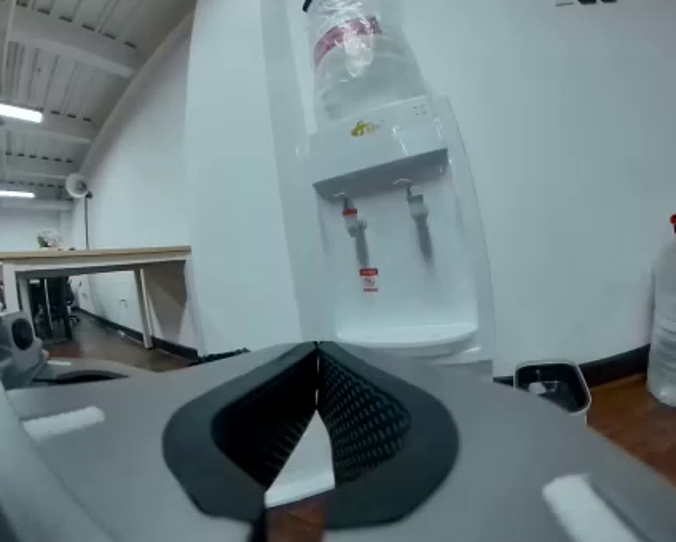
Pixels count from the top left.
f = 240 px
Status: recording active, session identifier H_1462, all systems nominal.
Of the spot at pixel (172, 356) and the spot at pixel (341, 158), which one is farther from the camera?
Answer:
spot at pixel (172, 356)
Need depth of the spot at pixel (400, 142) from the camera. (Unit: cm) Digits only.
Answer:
34.3
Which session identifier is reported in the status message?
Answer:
H_1462
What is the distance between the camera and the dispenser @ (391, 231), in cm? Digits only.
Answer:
40.8
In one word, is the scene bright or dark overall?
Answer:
Bright
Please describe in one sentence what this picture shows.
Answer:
The picture shows a white water dispenser with a large bottle on top standing against a white wall, viewed over a grey and black gripper, with a table to the left and a small bin to the right.
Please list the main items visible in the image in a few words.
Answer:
Water dispenser, bottles, table, bin, fan, gripper
